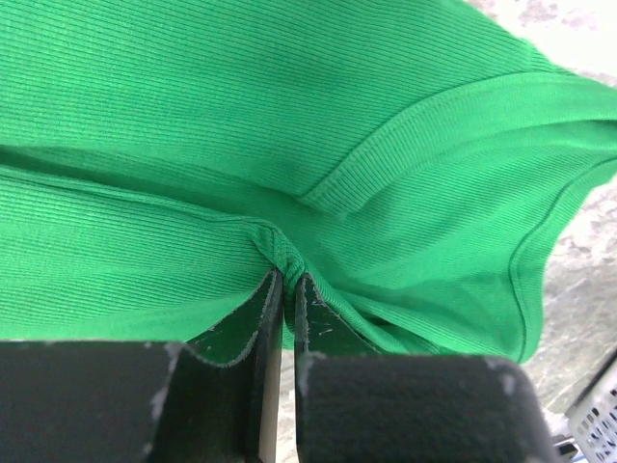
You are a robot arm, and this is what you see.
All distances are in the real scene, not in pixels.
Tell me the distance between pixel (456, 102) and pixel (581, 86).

7.9 cm

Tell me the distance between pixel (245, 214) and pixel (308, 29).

7.5 cm

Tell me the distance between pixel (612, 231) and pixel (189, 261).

29.6 cm

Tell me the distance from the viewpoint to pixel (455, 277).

22.8 cm

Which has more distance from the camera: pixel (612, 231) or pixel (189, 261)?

pixel (612, 231)

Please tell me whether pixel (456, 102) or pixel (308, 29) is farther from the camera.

pixel (456, 102)

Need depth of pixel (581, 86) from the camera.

18.1 cm

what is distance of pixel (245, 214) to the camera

16.2 cm

